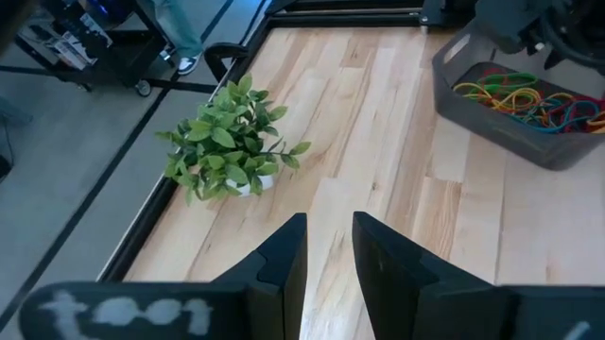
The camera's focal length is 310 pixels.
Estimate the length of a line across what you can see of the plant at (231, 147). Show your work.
Actual span: about 15.4 cm
Endpoints: (180, 184), (286, 109)
Span in pixels = sqrt((286 - 180)^2 + (184 - 109)^2) = 130 px
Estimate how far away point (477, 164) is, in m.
0.381
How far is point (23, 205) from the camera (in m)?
1.903
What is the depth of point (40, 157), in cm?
211.6
